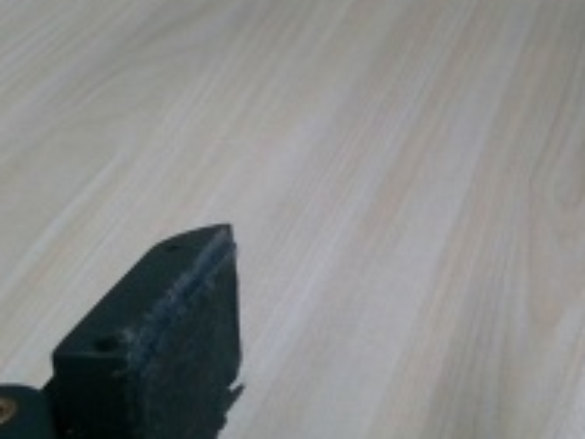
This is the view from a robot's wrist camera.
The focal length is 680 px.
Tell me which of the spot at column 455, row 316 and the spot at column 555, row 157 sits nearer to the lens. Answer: The spot at column 455, row 316
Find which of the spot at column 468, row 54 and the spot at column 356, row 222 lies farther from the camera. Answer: The spot at column 468, row 54
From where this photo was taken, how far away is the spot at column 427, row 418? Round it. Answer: 7 inches
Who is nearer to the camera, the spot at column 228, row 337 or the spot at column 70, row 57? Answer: The spot at column 228, row 337
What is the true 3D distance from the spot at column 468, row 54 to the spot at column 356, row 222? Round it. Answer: 4 inches
